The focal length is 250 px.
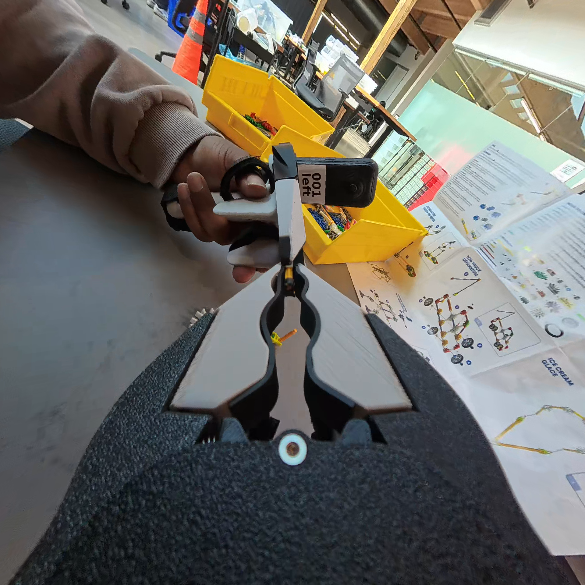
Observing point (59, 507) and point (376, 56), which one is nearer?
point (59, 507)

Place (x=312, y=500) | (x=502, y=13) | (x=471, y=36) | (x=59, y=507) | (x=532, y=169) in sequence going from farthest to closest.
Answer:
(x=471, y=36), (x=502, y=13), (x=532, y=169), (x=59, y=507), (x=312, y=500)

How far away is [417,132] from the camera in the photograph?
16.326ft

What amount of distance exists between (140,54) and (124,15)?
3.614 meters

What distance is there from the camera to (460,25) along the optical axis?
4.793 metres

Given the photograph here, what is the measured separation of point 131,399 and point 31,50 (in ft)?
1.060

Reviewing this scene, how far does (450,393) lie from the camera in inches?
2.66

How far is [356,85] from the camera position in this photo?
3.149 m

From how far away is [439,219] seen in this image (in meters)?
0.504

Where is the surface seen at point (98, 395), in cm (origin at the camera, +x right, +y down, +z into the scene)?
(-11.8, 6.3, 15.0)

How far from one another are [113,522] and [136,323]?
171mm

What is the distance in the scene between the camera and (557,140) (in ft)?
10.956

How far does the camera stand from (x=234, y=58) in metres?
2.115

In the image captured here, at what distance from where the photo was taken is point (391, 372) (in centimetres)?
7.3

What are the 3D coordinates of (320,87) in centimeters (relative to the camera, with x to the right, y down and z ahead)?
(39.0, -280.0, 335.9)

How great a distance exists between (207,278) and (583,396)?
45.1 centimetres

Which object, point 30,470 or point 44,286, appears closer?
point 30,470
